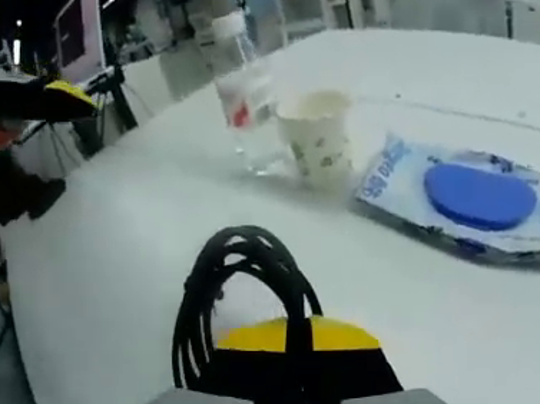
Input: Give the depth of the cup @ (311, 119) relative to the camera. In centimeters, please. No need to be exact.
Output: Around 25 cm.
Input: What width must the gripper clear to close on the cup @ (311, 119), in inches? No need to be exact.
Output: I'd estimate 2 in.
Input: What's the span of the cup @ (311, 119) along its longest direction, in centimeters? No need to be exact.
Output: About 9 cm, I think.
